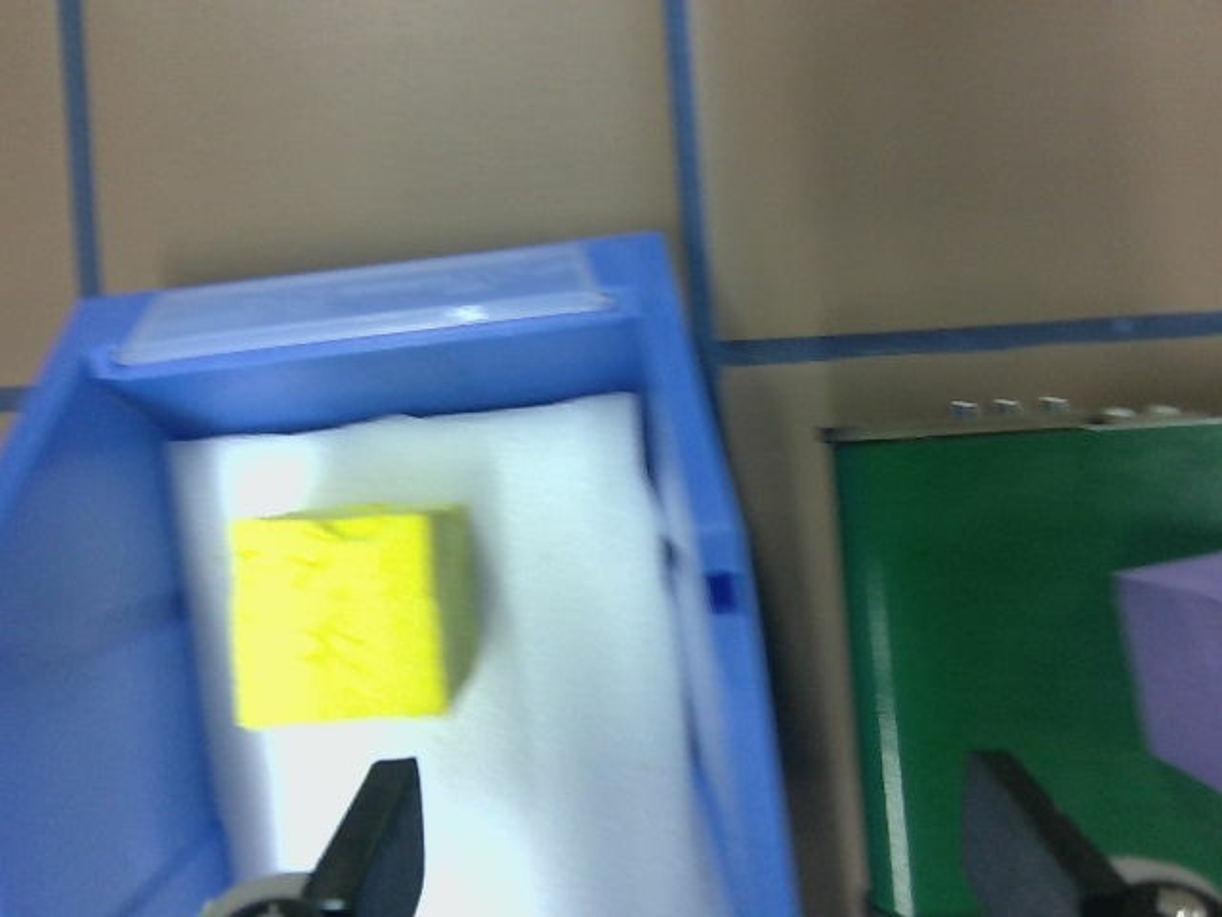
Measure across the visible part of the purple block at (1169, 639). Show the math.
Physical span ≈ 6.3 cm
Edges: (1169, 564), (1169, 763)
Apparent span = 763 − 564 = 199 px
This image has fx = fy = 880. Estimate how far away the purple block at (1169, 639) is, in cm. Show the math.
Distance = focal length × physical span ÷ apparent span = 880 × 6.3 ÷ 199 = 27.9 cm
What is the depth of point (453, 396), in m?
0.31
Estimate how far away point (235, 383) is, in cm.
28.3
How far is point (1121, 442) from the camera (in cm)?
28.0
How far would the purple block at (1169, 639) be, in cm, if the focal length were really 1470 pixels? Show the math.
Distance = focal length × physical span ÷ apparent span = 1470 × 6.3 ÷ 199 = 46.5 cm
